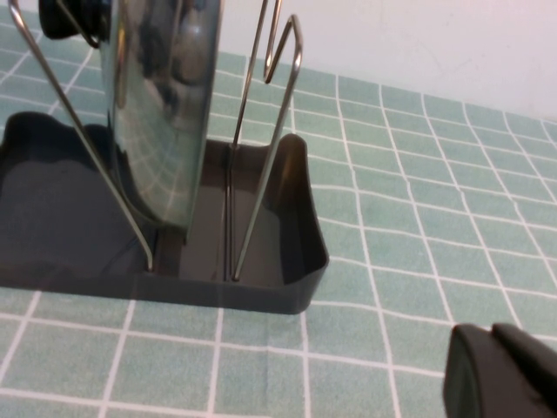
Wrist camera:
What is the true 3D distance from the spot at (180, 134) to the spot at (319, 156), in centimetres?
27.3

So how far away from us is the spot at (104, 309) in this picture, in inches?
11.8

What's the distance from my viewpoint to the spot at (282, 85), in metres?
0.559

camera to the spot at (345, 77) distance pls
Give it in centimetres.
60.8

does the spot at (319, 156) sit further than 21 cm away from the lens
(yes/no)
Yes

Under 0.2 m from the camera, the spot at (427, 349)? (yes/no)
No

